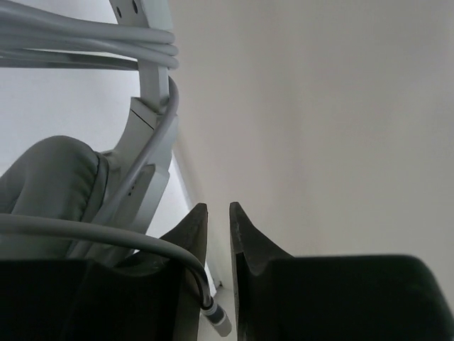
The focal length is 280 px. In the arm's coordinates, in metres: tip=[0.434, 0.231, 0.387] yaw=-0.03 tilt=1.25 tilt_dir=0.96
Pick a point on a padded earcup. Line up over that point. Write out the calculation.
Padded earcup: at (57, 180)
Going straight down, the gripper lands: left of the picture
Gap right in the picture ≈ -0.068 m (measured parallel to the ground, though from here the point appears right of the landing spot)
Gap up in the picture ≈ 0.015 m
Picture right, in the arm's axes = (cos(yaw), sin(yaw)) = (cos(-0.03), sin(-0.03)) = (1.000, -0.030)
Picture up, in the arm's axes = (-sin(yaw), cos(yaw)) = (0.030, 1.000)
Move = gap right × picture right + gap up × picture up = -0.068 × (1.000, -0.030) + 0.015 × (0.030, 1.000) = (-0.068, 0.017) m
Target = tip + move = (0.434, 0.231) + (-0.068, 0.017) = (0.366, 0.248) m
Length of the move = √((-0.068)² + 0.017²) = 0.070 m
Lined up before the move (within 0.02 m)? 0.070 ≥ 0.02, so no
